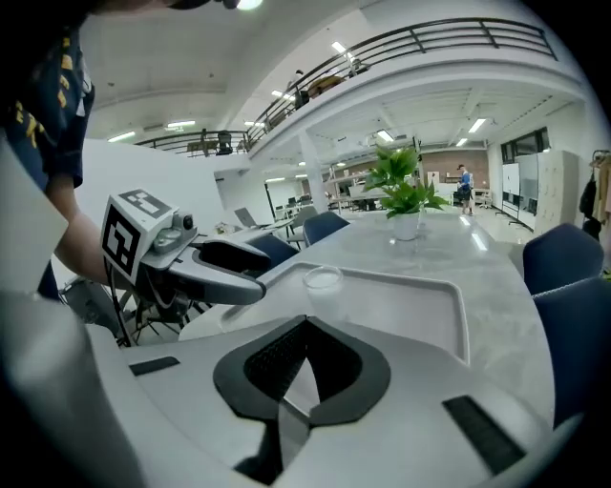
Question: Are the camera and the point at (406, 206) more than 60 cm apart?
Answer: No

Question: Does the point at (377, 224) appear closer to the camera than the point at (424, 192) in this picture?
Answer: No

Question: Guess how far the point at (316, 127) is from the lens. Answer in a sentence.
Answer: I'd estimate 255 cm.

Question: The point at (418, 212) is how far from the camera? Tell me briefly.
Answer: Roughly 40 cm.

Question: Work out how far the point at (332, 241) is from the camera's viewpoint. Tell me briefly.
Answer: Maybe 62 cm.

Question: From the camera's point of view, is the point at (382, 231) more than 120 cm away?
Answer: No

